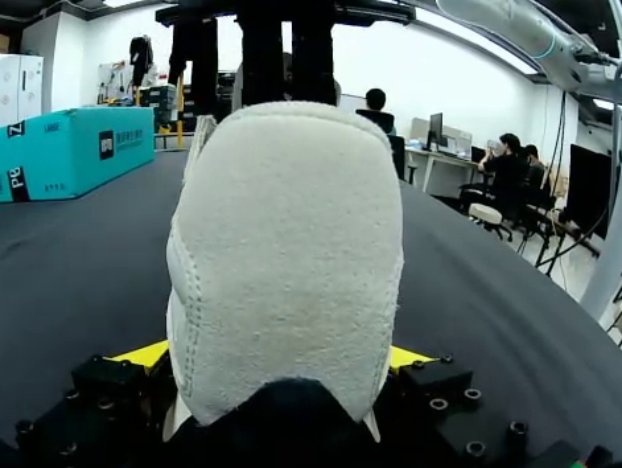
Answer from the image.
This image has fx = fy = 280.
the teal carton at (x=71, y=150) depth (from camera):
31.2 cm
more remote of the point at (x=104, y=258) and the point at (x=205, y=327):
The point at (x=104, y=258)
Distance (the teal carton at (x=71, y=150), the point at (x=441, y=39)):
422.0 cm
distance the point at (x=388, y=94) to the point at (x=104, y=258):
357.7 cm
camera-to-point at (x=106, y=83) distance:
240.3 cm
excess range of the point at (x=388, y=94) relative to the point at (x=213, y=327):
302.8 cm
